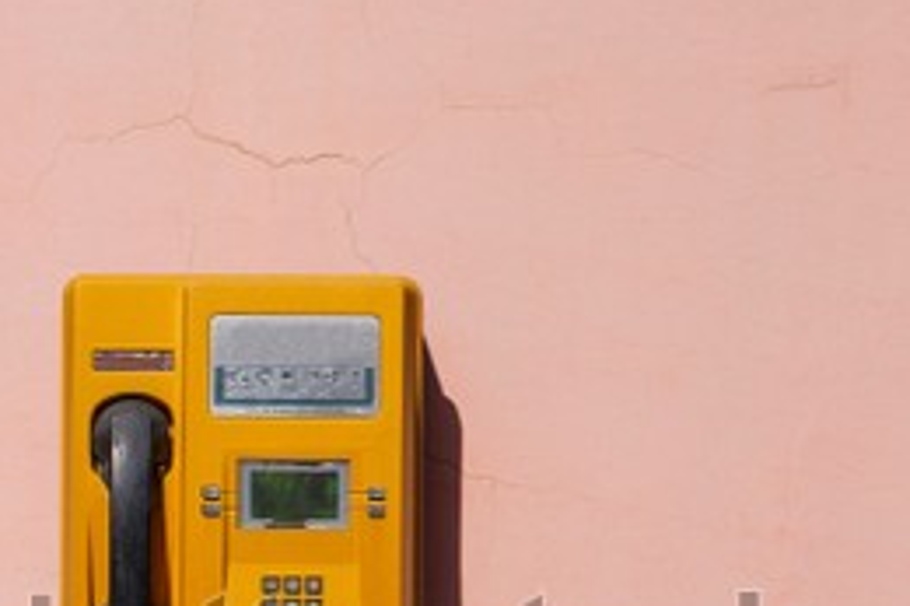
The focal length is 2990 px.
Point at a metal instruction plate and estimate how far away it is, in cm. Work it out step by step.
Location: (292, 366)
Edge pixels: (208, 366), (376, 366)
Apparent size = 376 - 208 = 168 px
Real size ≈ 12.1 cm
Depth = focal length × real size / apparent size = 2990 × 12.1 / 168 = 215.4 cm
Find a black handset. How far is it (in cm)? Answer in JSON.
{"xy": [131, 537], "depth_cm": 211.5}
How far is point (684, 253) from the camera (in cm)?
226.2
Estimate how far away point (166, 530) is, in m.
2.143
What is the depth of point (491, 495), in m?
2.262
